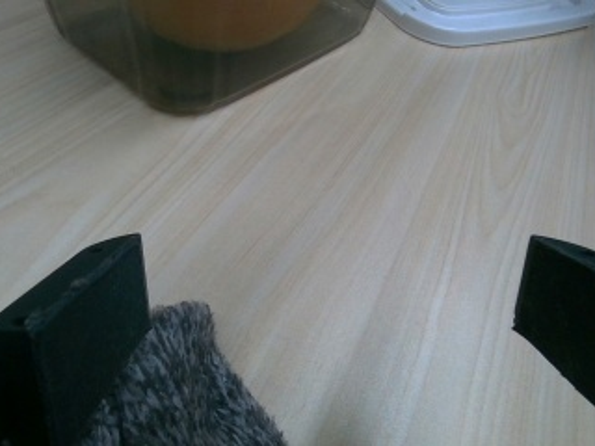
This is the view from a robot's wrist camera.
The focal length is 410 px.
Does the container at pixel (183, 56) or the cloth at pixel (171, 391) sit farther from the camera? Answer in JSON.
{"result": "container"}
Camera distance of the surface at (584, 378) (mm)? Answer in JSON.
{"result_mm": 66}
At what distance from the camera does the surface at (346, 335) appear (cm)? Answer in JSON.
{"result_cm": 15.8}
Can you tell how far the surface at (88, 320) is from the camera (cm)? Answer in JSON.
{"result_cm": 7.0}
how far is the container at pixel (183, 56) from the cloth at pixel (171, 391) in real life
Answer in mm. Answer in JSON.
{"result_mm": 153}
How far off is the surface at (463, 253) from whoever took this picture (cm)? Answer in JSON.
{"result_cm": 19.3}
